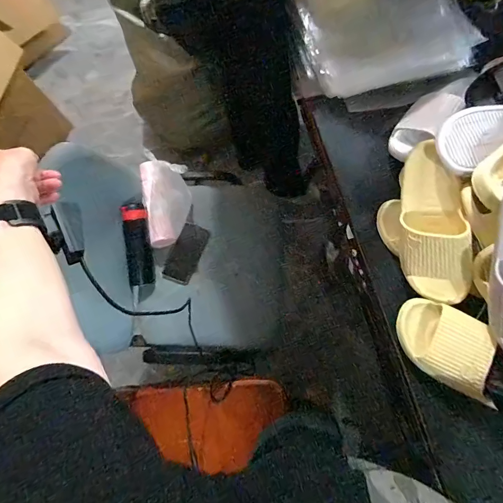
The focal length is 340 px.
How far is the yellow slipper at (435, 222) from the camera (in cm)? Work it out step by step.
Opposite edges: (434, 141), (433, 300)
Real size across the view: about 25.5 cm
Size in the image = sqrt((434 - 433)^2 + (300 - 141)^2) = 159 px
Depth = focal length * real size / size in the image = 340 * 25.5 / 159 = 54.5 cm
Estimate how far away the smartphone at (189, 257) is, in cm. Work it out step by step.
Opposite edges: (198, 225), (173, 281)
Real size across the view: about 17.5 cm
Size in the image = sqrt((198 - 173)^2 + (281 - 225)^2) = 61 px
Depth = focal length * real size / size in the image = 340 * 17.5 / 61 = 97.5 cm
